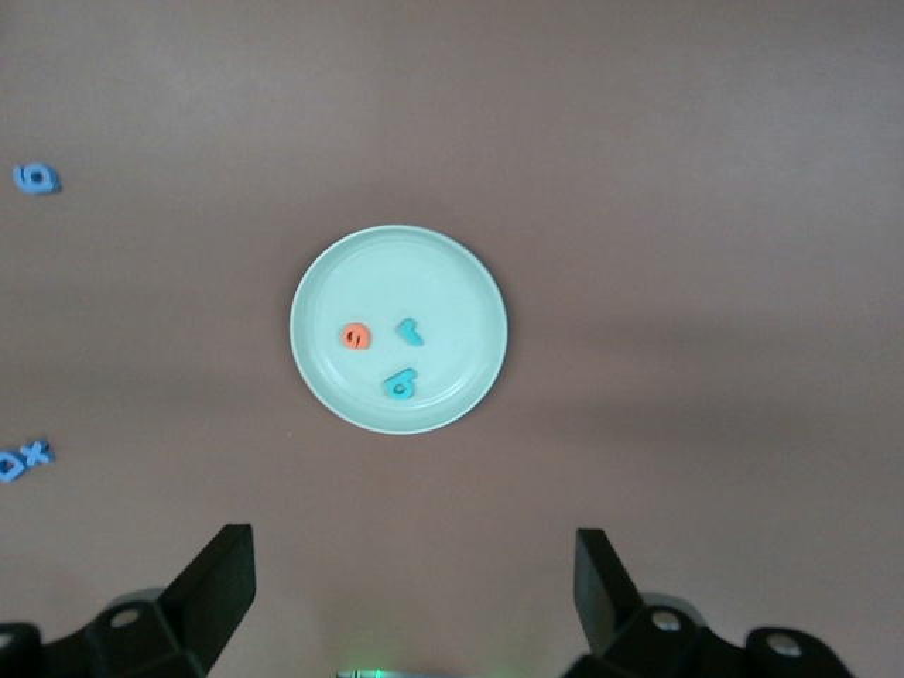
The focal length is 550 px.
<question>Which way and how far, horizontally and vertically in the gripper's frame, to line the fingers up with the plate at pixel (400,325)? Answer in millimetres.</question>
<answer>It's 38 millimetres to the left and 33 millimetres up.</answer>
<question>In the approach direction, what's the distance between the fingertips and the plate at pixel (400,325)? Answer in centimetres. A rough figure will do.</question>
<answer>It's 36 centimetres.</answer>
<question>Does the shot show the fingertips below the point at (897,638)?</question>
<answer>No.</answer>
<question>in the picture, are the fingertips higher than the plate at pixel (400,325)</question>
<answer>No.</answer>
